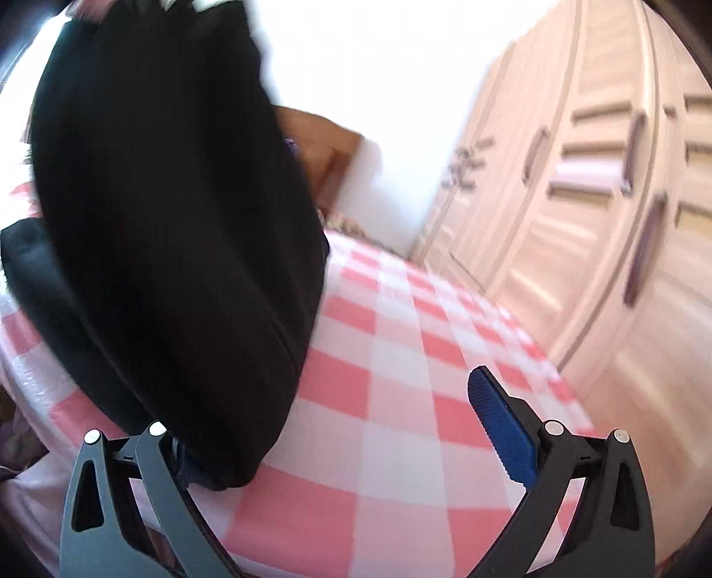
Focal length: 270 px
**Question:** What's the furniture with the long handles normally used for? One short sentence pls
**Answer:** It's normally used for storing clothes and other belongings.

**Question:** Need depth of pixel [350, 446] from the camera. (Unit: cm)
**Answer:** 16.1 cm.

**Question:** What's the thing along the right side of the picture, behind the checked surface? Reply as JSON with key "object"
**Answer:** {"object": "wooden wardrobe"}

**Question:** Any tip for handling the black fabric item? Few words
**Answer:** Pinch a fold, lift gently

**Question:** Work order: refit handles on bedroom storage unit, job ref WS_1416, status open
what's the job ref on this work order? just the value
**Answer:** WS_1416

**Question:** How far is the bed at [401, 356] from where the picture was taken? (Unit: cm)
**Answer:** 28.3 cm.

